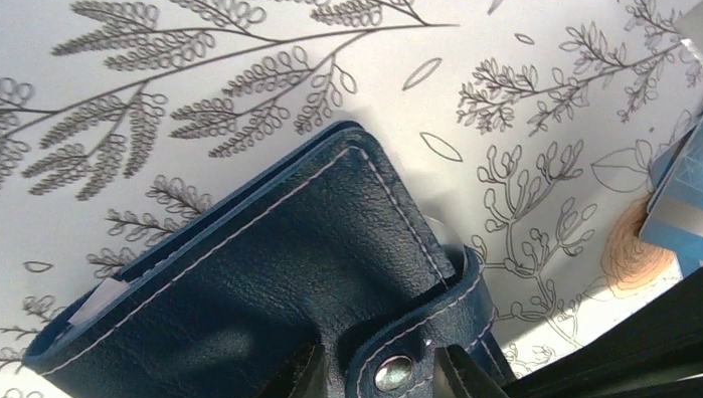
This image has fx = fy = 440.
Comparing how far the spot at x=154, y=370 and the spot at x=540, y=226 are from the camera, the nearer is the spot at x=154, y=370.
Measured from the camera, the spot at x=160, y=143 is 0.09 m away.
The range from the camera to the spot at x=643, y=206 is 0.14 m.
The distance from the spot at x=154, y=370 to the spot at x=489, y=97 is 0.09 m.
